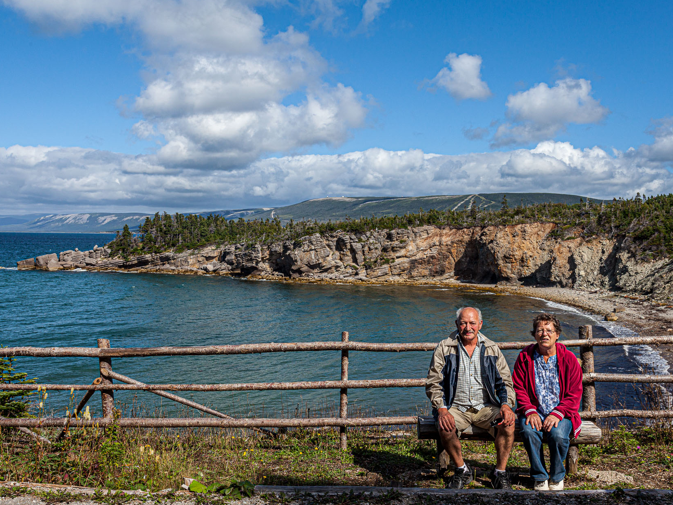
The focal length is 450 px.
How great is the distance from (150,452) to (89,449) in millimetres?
917

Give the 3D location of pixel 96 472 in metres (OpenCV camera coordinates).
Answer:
(-2.66, 2.44, 5.01)

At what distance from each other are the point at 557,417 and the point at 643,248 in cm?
4502

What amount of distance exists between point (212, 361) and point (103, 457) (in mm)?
17873

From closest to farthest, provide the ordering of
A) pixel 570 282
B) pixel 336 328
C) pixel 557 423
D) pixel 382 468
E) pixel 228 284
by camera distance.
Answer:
pixel 557 423
pixel 382 468
pixel 336 328
pixel 570 282
pixel 228 284

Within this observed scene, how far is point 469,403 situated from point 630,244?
46.3 meters

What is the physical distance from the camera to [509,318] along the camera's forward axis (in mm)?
33901

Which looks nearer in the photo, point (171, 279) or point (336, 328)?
point (336, 328)

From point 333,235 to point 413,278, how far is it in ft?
43.1

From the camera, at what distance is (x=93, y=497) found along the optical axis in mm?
4475

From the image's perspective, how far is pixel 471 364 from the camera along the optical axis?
16.4ft

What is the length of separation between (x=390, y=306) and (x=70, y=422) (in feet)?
118

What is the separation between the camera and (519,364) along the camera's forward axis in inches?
198

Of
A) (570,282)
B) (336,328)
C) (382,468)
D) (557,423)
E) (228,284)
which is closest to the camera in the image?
(557,423)

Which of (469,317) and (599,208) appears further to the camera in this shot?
(599,208)

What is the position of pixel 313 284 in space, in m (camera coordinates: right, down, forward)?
(-2.90, 4.10, 57.83)

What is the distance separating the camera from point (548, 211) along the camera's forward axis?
189 ft

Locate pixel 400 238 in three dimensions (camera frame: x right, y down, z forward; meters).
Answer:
(8.61, -1.87, 60.24)

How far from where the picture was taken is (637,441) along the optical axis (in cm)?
623

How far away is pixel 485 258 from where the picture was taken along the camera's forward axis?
5501 centimetres

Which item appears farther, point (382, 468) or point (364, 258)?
point (364, 258)

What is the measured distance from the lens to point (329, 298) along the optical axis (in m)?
45.5

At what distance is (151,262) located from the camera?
77.0m
